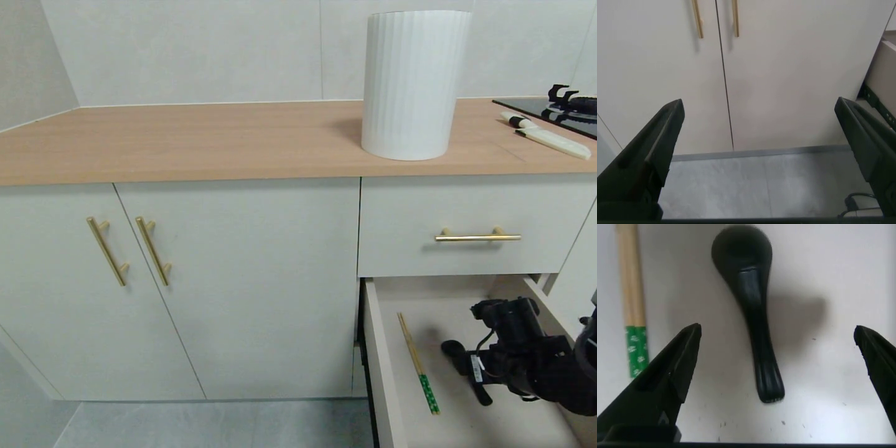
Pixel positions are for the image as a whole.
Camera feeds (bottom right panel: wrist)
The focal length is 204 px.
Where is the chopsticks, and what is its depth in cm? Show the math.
Location: (631, 305)
Opposite edges: (622, 301), (643, 299)
Size in the image = √((643 − 622)² + (301 − 299)²) = 21 px
True size ≈ 1.7 cm
Depth = focal length × true size ÷ size in the image = 204 × 1.7 ÷ 21 = 16.5 cm
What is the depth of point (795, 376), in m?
0.183
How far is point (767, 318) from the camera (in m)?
0.172
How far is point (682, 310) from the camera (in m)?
0.177
